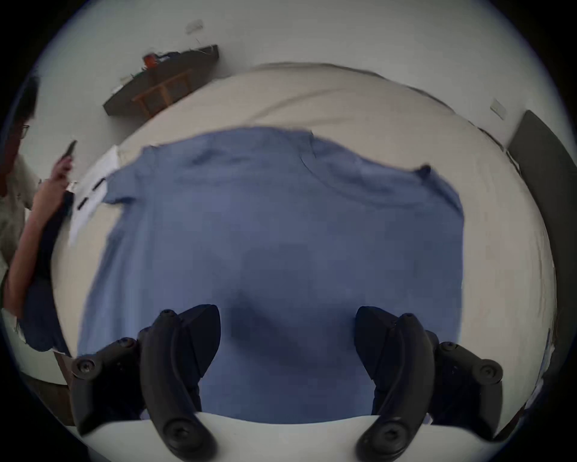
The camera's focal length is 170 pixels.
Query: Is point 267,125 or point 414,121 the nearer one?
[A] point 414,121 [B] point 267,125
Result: B
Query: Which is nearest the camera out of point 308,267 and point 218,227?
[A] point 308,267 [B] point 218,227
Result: A
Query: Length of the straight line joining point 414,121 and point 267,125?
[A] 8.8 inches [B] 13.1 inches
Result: B
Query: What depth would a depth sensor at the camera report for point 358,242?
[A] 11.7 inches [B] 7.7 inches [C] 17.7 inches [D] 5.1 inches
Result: D
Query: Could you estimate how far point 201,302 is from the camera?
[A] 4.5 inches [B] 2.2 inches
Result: A
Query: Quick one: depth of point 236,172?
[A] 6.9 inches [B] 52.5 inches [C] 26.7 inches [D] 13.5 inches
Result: A
